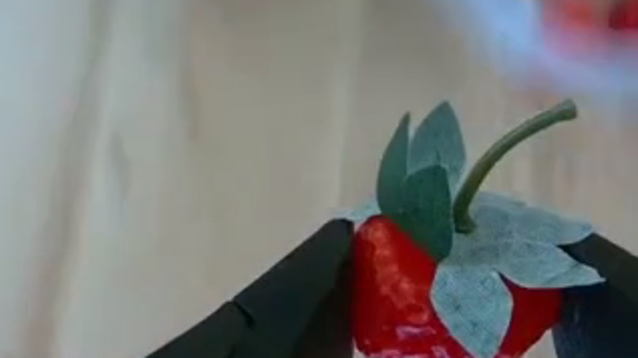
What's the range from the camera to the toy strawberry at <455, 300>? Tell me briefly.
About 3.6 inches from the camera.

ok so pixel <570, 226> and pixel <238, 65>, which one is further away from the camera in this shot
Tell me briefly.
The farther one is pixel <238, 65>.

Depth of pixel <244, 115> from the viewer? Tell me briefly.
Pixel <244, 115> sits about 9.2 inches away.

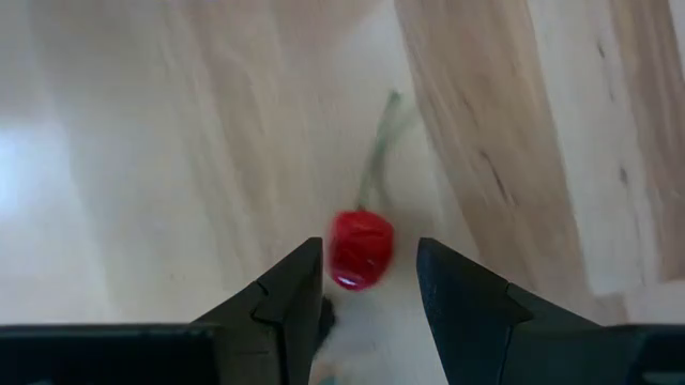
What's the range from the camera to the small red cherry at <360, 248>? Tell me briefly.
About 4.7 inches from the camera.

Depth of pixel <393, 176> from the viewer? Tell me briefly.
Pixel <393, 176> sits about 5.2 inches away.

